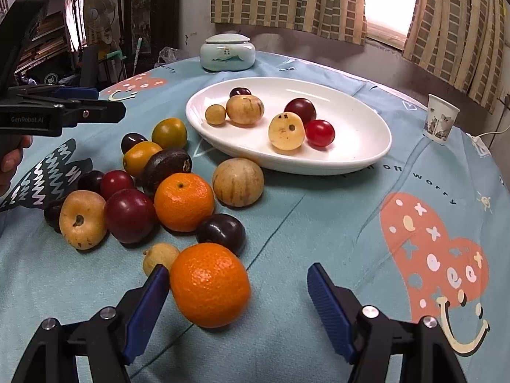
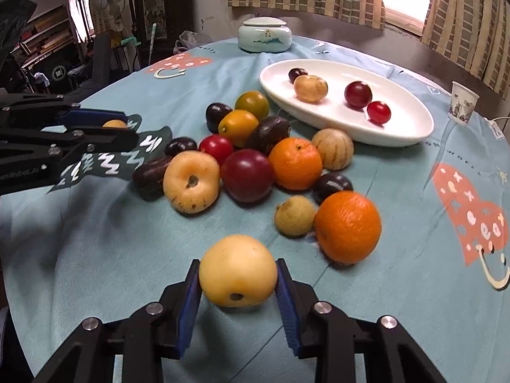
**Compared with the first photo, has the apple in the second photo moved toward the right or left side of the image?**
right

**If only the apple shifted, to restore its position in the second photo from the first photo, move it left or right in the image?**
right

